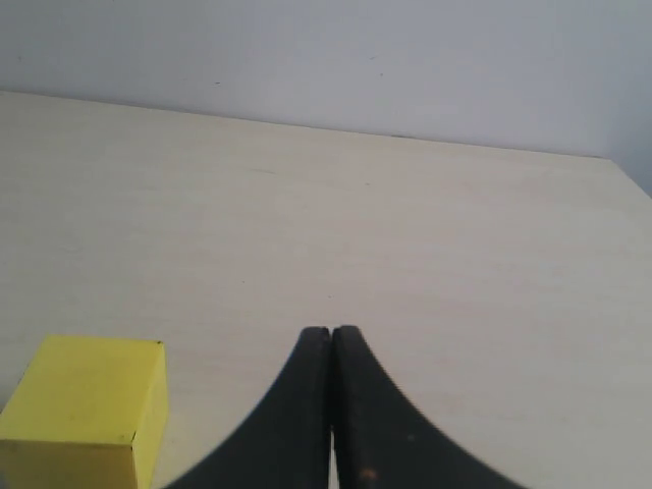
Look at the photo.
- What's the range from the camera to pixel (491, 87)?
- 25 in
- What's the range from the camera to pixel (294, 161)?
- 22 in
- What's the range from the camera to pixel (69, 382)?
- 9 in
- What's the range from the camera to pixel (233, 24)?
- 23 in
